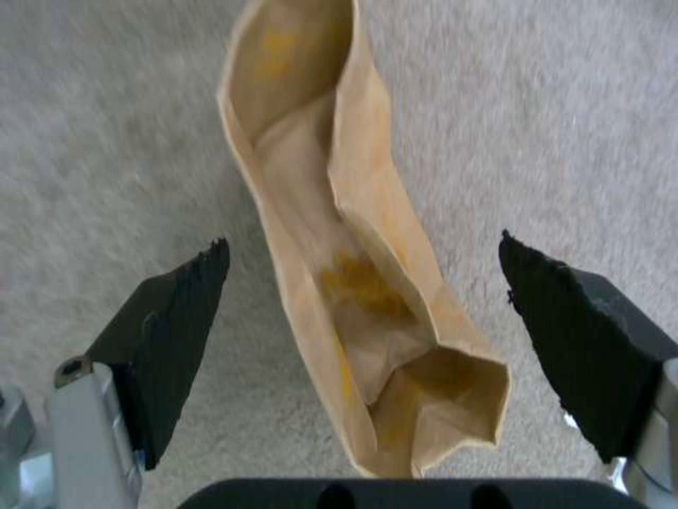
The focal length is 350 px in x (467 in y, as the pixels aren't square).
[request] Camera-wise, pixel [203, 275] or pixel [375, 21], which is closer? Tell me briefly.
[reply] Looks like pixel [203, 275].
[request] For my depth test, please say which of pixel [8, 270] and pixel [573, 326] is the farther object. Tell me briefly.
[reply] The farther one is pixel [8, 270].
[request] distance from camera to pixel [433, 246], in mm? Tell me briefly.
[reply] 221 mm or so.
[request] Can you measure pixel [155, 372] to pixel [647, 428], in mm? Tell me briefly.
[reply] Just about 109 mm.
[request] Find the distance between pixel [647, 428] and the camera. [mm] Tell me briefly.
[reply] Depth: 73 mm.
